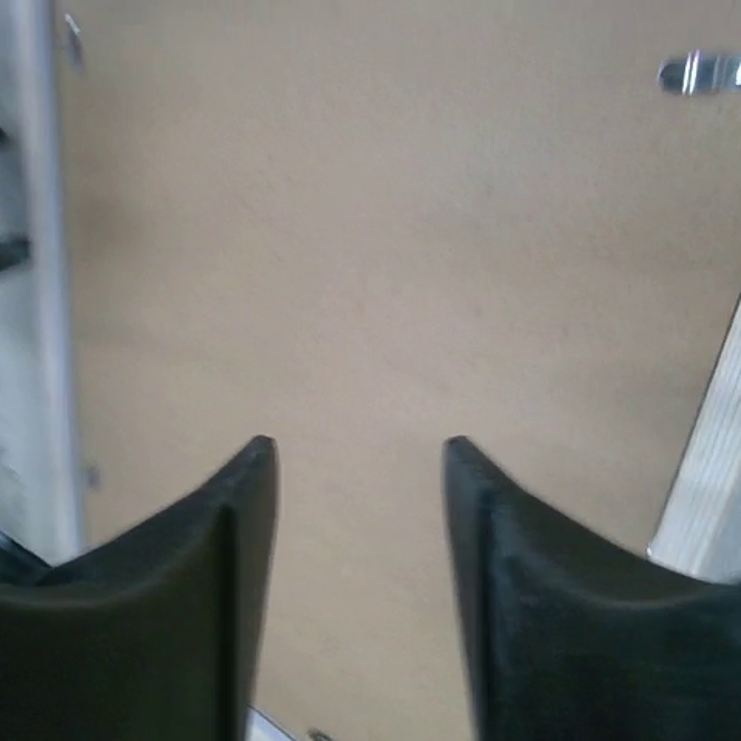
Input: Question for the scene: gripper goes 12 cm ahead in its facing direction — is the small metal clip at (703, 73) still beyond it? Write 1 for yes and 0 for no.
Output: 0
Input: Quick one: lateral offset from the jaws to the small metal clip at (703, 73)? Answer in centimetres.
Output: Right by 8.7 cm.
